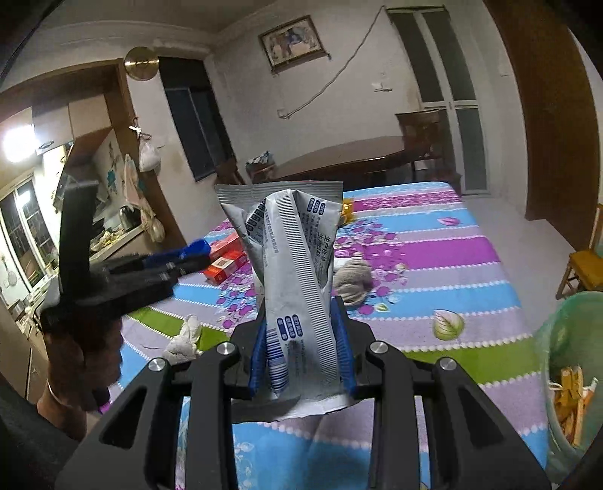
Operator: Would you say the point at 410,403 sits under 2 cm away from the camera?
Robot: no
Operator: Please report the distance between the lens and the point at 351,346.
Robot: 8.1 cm or so.
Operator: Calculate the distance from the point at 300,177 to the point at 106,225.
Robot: Roughly 173.6 cm in a straight line.
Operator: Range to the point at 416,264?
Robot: Roughly 30.8 cm.
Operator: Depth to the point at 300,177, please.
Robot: 120.2 cm from the camera.
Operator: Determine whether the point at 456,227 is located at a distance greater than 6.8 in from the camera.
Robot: yes
